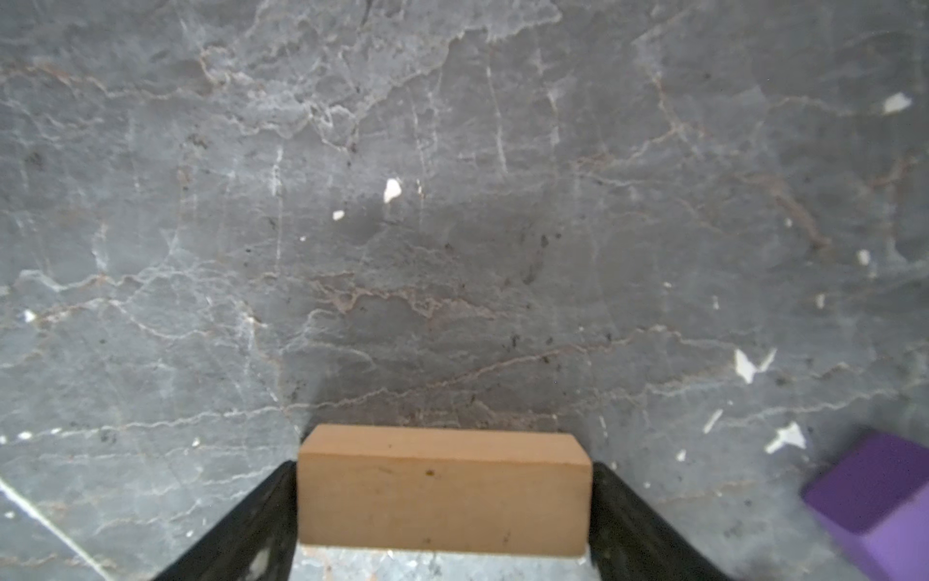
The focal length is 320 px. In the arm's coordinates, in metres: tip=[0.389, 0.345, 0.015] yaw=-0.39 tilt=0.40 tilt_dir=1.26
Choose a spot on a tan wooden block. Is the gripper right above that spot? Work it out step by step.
Tan wooden block: pixel (441, 492)
Going straight down, the gripper lands at: (441, 477)
Gap right in the picture ≈ -0.001 m
Gap up in the picture ≈ 0.004 m
Picture right, in the arm's axes = (cos(yaw), sin(yaw)) = (cos(-0.39), sin(-0.39)) = (0.925, -0.380)
Picture up, in the arm's axes = (-sin(yaw), cos(yaw)) = (0.380, 0.925)
Move = gap right × picture right + gap up × picture up = -0.001 × (0.925, -0.380) + 0.004 × (0.380, 0.925) = (0.001, 0.004) m
Goal = tip + move = (0.389, 0.345) + (0.001, 0.004) = (0.390, 0.349) m
Distance to move = √(0.001² + 0.004²) = 0.004 m
Lined up (within 0.02 m)? 0.004 < 0.02, so yes
